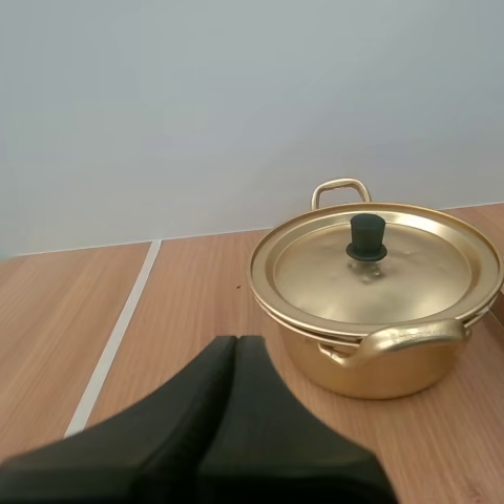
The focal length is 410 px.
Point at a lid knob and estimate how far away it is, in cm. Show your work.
Location: (366, 226)
Endpoints: (366, 213), (366, 260)
Apparent size = 260 − 213 = 47 px
Real size ≈ 3.2 cm
Depth = focal length × real size ÷ apparent size = 410 × 3.2 ÷ 47 = 27.9 cm
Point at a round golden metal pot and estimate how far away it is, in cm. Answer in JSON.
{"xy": [372, 336], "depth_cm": 19.7}
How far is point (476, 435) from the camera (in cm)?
23.9
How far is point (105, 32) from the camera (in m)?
0.383
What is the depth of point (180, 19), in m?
0.380
